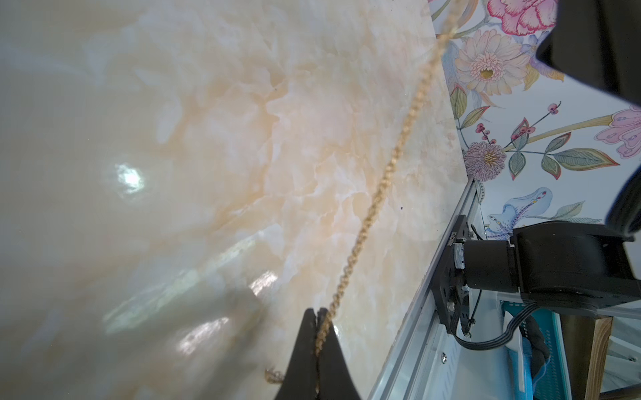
what is distance of point column 298, row 172 to the camera
a. 27.8cm
b. 6.4cm
c. 13.4cm
d. 57.7cm
Answer: c
How far do you reckon point column 90, row 105 is from point column 246, row 197?
a. 5.9cm
b. 23.1cm
c. 11.7cm
d. 45.5cm
Answer: a
At what distance from the camera does point column 91, row 363 appear?
a. 3.8cm
b. 2.3cm
c. 6.5cm
Answer: c
What depth would a depth sensor at the camera report for point column 246, row 197?
a. 6.1cm
b. 10.7cm
c. 3.5cm
Answer: b
distance from point column 298, row 172 to point column 91, row 363?
a. 18.1cm
b. 6.1cm
c. 10.5cm
Answer: c
